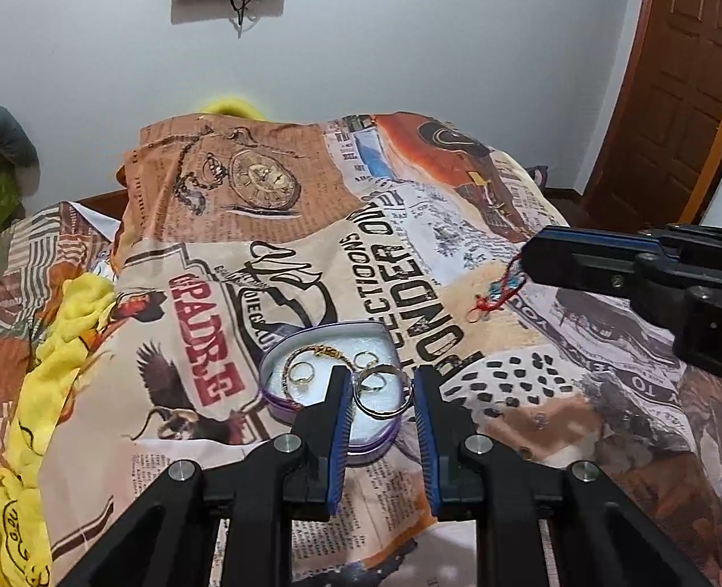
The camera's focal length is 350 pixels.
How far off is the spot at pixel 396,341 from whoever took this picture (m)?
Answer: 0.291 m
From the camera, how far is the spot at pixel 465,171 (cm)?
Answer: 64.8 cm
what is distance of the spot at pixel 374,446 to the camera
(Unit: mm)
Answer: 201 mm
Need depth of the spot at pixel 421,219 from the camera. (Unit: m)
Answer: 0.419 m
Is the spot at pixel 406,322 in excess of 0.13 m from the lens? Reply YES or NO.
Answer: YES
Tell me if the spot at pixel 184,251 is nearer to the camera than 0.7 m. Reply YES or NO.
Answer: YES
